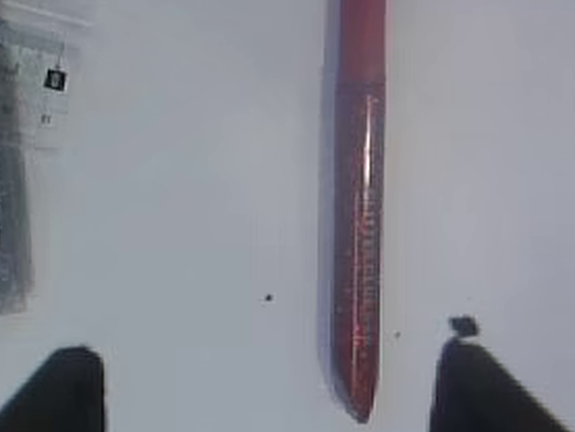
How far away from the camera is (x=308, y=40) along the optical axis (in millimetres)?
288

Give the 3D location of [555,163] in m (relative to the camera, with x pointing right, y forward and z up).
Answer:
(0.080, 0.309, 0.016)

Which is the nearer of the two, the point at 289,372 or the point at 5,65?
the point at 5,65

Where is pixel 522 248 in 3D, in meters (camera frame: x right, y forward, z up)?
(0.071, 0.312, -0.009)

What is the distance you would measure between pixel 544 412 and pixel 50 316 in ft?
0.692

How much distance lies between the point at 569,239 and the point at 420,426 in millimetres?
73

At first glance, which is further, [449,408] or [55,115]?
[55,115]

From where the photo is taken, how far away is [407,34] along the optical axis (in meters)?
0.293

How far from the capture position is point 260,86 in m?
0.288

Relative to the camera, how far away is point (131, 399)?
0.982 ft

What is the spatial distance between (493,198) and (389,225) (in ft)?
0.107

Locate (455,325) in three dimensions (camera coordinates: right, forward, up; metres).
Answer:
(0.051, 0.313, -0.033)

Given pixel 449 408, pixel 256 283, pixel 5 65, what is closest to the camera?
pixel 449 408

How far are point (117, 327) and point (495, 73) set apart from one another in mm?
132

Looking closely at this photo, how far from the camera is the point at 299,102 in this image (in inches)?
11.45

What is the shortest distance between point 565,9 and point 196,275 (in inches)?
5.23

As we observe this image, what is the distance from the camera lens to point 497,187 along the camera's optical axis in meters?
0.307

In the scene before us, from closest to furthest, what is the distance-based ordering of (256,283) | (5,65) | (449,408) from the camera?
(449,408), (5,65), (256,283)

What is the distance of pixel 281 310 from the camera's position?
0.302m

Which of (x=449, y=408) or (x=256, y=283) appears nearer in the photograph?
(x=449, y=408)

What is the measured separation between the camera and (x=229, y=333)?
0.986 feet

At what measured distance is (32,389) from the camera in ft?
0.348

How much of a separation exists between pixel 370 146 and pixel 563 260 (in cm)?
7.5
